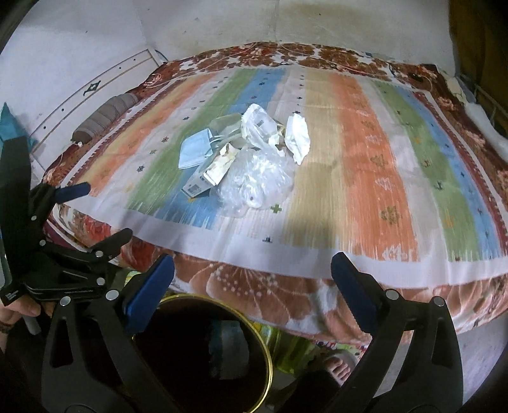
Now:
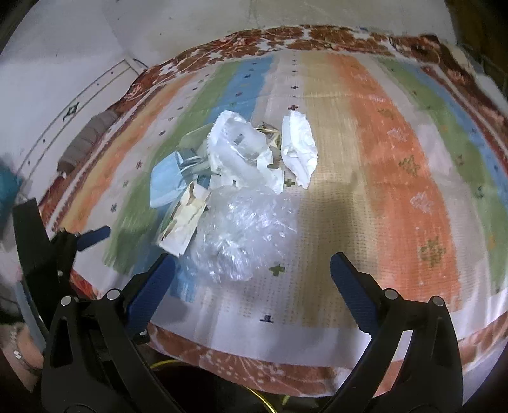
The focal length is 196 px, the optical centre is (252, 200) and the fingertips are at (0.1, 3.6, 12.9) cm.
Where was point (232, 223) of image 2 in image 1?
[254, 165]
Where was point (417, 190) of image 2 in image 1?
[382, 176]
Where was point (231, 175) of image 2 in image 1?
[254, 142]
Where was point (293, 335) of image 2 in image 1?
[286, 252]
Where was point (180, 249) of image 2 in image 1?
[216, 180]
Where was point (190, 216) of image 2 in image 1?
[224, 162]
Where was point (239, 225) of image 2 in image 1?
[258, 167]
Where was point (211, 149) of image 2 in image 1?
[244, 125]
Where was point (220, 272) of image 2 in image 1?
[241, 198]
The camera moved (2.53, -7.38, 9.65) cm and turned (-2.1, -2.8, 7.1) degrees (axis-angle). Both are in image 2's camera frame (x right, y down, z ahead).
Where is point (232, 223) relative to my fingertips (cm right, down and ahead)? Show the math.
Match in image 1: (254, 165)
Lens distortion: small
With the camera's turn undone = (254, 165) rotated by (2.1, 2.8, -7.1) degrees = (259, 157)
Parallax in y = 157 - 223 = -66 px
Pixels from centre = 157 - 200 = -43 px
Depth = (focal length · move down - pixels from centre · move ahead) / parallax = (196 · (-7.38) - (-43) · 9.65) / (-66) = (-1446.48 - (-414.95)) / (-66) = -1031.53 / (-66) = 15.6 cm
Right of the camera = (x - centre x) · depth / focal length = (232 - 252) · 15.6 / 196 = -1.6 cm
Down from the camera = (y - centre y) · depth / focal length = (223 - 200) · 15.6 / 196 = 1.8 cm
From the fingertips = (right, down, depth) - fingertips = (-1.6, 1.8, 15.6) - (0.1, 3.6, 12.9) = (-1.7, -1.8, 2.7) cm
Between the fingers? no
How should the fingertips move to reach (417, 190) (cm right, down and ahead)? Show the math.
Match in image 1: (382, 176)
Lens distortion: too large to triangulate
Depth by eye ≈ 19.4 cm
Right of the camera ≈ 22.4 cm
Down from the camera ≈ -1.4 cm
From the fingertips = (right, down, depth) - fingertips = (22.4, -1.4, 19.4) - (0.1, 3.6, 12.9) = (22.3, -5.0, 6.5) cm
Between the fingers? no
